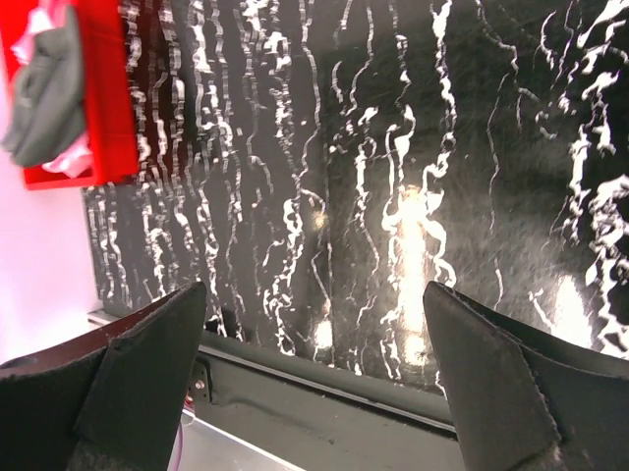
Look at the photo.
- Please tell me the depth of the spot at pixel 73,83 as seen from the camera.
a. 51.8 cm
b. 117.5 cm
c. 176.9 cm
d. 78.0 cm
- a
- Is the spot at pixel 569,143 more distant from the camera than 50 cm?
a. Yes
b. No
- b
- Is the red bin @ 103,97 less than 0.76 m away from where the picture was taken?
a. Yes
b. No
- a
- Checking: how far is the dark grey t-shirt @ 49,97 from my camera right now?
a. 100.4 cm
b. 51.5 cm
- b
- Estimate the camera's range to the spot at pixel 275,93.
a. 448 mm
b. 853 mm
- a
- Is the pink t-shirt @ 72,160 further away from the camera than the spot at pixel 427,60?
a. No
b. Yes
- b
